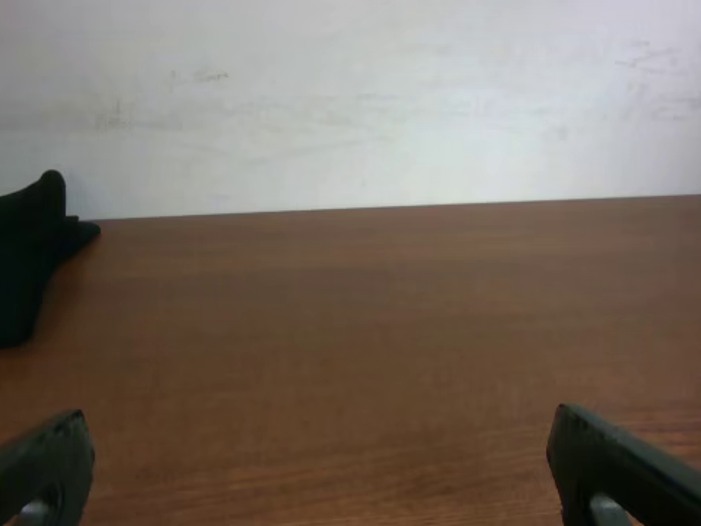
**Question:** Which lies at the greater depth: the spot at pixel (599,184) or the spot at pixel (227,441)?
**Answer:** The spot at pixel (599,184).

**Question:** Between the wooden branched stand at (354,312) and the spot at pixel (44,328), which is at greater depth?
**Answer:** Not visible.

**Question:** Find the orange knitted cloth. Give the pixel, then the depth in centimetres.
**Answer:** Orange knitted cloth not found.

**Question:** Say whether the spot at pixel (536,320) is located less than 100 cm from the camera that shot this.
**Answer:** Yes.

